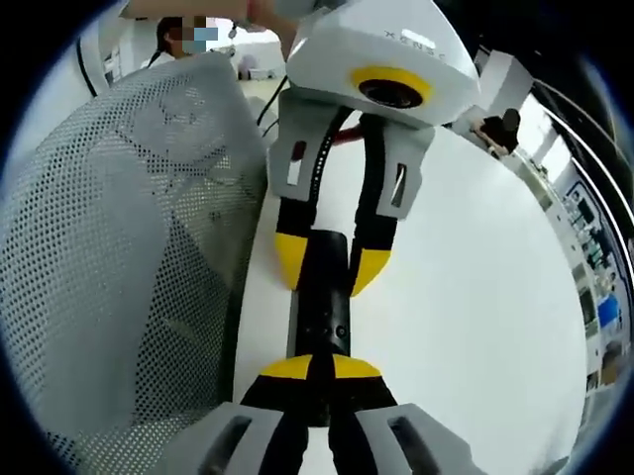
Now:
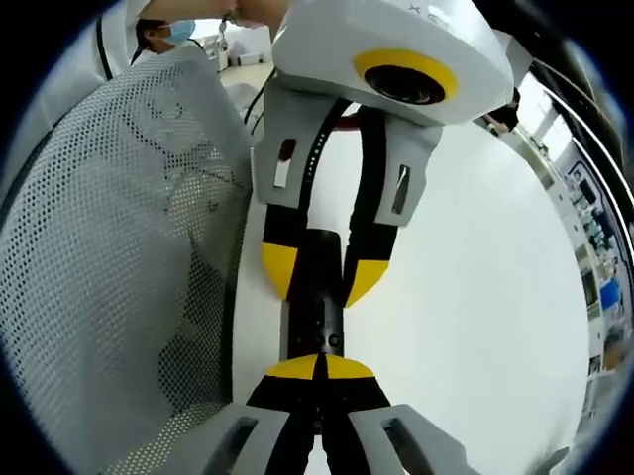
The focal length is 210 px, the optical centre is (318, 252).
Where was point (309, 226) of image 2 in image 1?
[316, 227]
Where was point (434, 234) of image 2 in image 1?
[433, 242]
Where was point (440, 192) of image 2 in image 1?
[439, 205]
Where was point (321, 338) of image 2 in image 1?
[329, 329]
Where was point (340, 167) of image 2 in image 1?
[348, 178]
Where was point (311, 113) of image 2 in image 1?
moved
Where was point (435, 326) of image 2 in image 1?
[435, 325]
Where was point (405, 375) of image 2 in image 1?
[407, 371]
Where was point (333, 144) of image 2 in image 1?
[342, 157]
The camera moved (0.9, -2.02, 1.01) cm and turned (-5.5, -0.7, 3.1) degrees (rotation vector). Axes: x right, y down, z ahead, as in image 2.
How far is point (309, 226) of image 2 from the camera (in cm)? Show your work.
In image 1: (316, 227)
Lens distortion: small
Corrected for the turn = (316, 227) rotated by (5.5, 0.7, -3.1) degrees = (317, 206)
Shift in y = 206 - 226 = -20 px
Pixels from centre = 206 - 252 = -46 px
Depth = (focal length * move down - pixels from centre * move ahead) / shift = (210 * (-2.02) - (-46) * 1.01) / (-20) = (-424.2 - (-46.46)) / (-20) = -377.74 / (-20) = 18.9 cm
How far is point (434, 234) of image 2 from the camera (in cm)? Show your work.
In image 1: (433, 242)
Lens distortion: too large to triangulate
Depth ~ 20.9 cm
